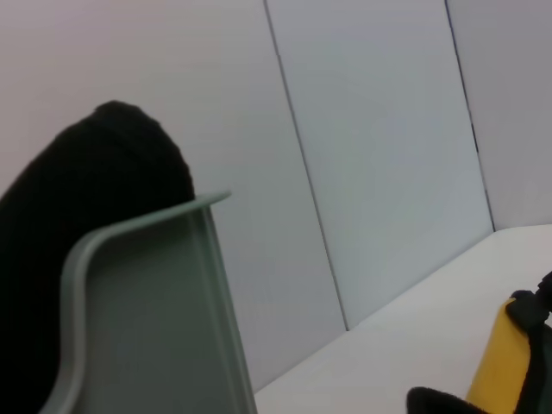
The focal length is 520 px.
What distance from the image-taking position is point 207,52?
1.688ft

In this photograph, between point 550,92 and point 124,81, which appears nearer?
point 124,81

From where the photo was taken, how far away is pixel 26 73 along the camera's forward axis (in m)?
0.411

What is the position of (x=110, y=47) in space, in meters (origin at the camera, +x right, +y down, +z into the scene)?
(-0.136, -0.139, 0.453)

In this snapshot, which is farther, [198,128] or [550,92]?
[550,92]

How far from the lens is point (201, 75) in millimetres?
509

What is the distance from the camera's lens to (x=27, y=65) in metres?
0.412

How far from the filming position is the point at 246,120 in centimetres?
54.3

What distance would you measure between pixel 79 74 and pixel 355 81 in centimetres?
34.3

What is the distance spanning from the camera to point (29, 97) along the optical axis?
0.413 meters

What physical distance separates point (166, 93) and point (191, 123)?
36 millimetres

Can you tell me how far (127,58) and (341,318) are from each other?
1.236ft

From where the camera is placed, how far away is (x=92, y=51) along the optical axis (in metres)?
0.443

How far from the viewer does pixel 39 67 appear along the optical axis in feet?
1.369

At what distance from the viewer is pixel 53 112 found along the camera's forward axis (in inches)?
16.66

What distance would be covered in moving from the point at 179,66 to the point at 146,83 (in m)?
0.040

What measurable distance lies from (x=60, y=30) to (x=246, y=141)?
7.82 inches

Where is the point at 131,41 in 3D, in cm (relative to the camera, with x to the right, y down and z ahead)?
(-12.2, -14.7, 46.5)

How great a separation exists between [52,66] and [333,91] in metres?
0.324

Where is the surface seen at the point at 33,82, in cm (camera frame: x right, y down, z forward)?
(-18.5, -9.9, 41.4)
